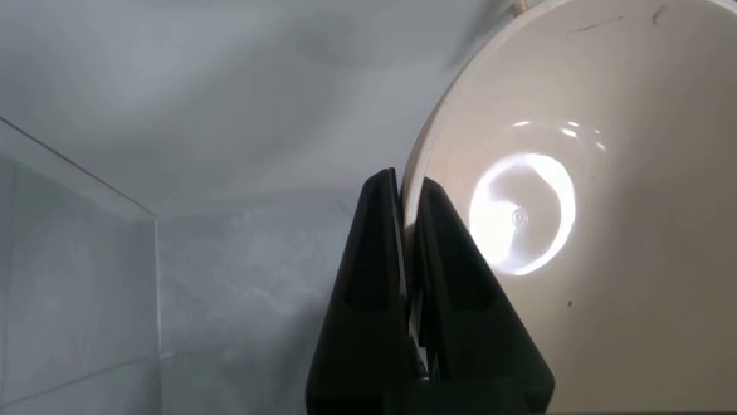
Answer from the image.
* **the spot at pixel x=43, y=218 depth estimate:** 0.41 m
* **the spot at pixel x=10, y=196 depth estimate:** 0.37 m
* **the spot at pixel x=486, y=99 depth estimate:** 0.15 m
